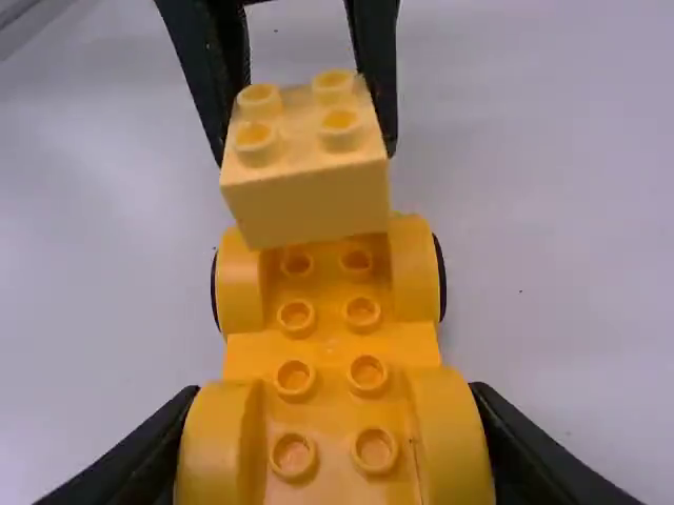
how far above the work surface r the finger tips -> around 16 mm
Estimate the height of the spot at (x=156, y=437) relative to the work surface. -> around 43 mm
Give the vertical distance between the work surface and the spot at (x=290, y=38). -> around 0 mm
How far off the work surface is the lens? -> around 109 mm
